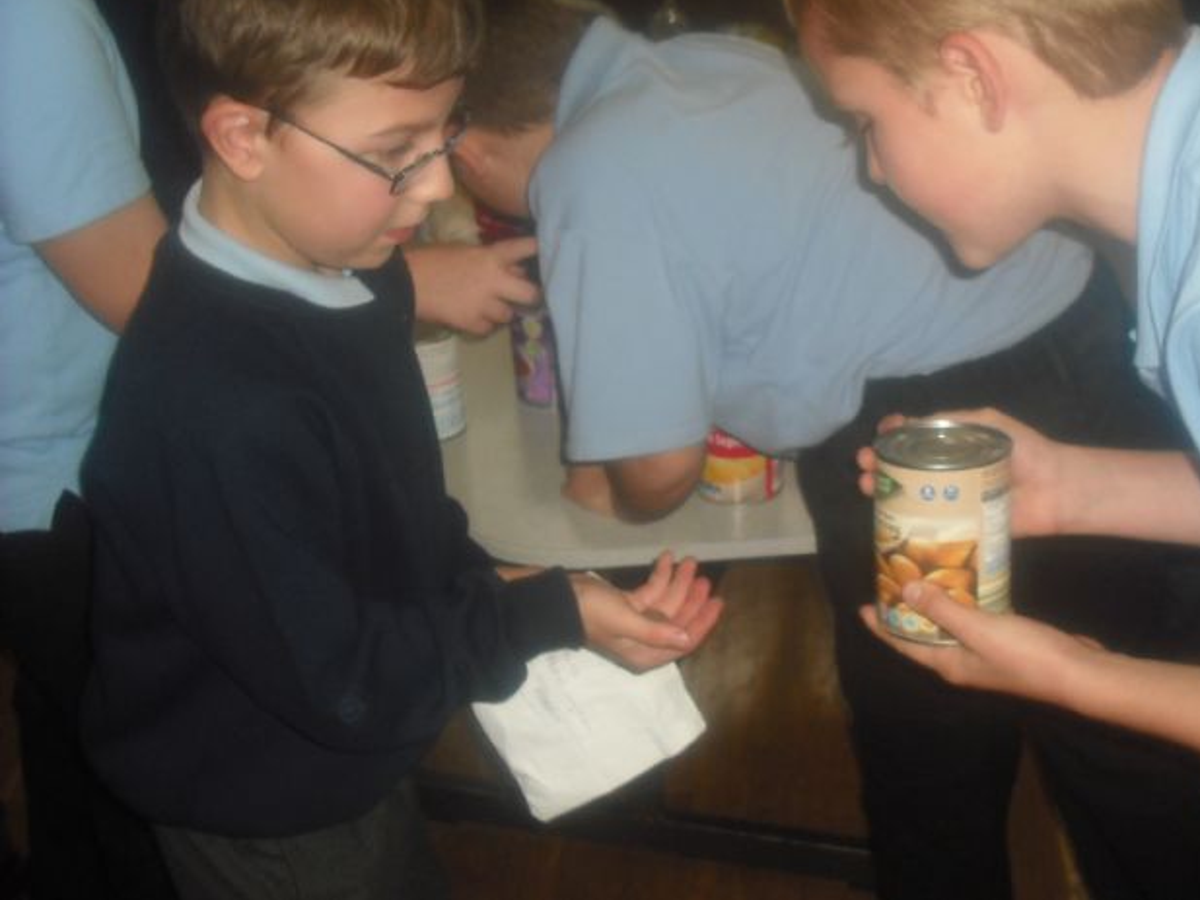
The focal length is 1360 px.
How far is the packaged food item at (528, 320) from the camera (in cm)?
158.9
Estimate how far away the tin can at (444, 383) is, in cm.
148.9
